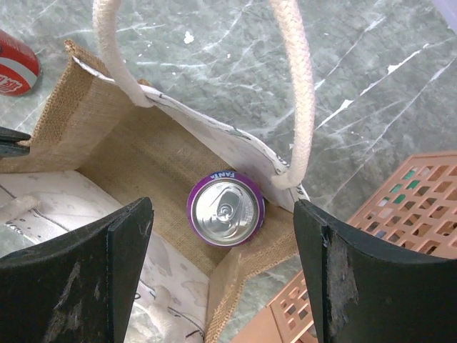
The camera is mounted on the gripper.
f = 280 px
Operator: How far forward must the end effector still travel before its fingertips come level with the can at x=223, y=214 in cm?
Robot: The can at x=223, y=214 is 3.1cm ahead.
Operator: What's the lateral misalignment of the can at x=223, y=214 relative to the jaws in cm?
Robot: 0.5cm left, approximately.
